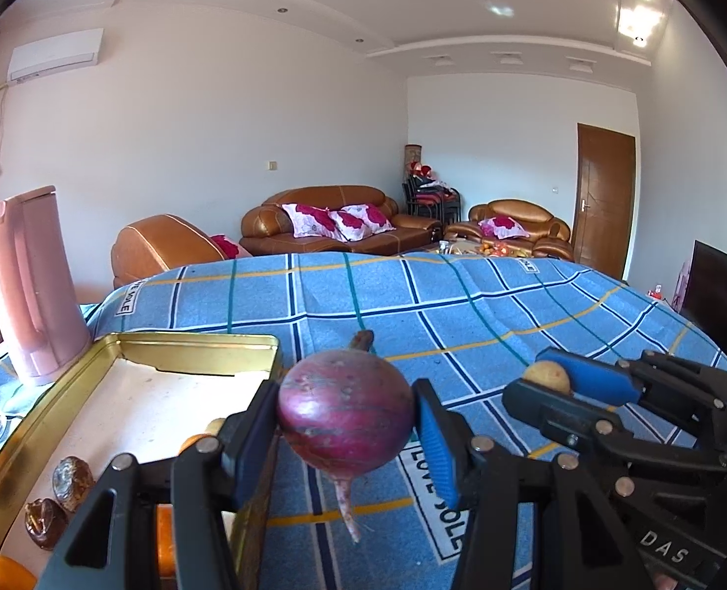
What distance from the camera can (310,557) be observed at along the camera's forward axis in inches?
4.51

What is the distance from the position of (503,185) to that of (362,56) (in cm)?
261.0

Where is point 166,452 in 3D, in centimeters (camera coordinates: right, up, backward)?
(-14.3, -11.4, -16.3)

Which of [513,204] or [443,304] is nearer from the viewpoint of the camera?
[443,304]

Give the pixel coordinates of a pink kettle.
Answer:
(32, 284)

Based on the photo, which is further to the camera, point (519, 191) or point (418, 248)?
point (519, 191)

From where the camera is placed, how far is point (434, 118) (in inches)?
156.31

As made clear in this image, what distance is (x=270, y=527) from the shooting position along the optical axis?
131mm

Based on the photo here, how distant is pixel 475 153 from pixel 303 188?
2.588 meters

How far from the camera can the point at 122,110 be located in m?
1.384

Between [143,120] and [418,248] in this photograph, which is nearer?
[143,120]

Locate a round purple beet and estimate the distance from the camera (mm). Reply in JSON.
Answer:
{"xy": [344, 419], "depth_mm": 89}

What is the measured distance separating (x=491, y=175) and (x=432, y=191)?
938mm

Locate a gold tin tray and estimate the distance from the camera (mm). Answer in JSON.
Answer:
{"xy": [191, 339], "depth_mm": 241}

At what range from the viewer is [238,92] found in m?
2.126

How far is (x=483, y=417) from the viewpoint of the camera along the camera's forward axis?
0.222m

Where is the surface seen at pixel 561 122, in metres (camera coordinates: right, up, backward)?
(2.707, 2.354, -2.944)

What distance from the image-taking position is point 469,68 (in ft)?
10.748

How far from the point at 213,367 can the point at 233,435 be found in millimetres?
204

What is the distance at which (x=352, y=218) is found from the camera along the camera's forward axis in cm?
277.0
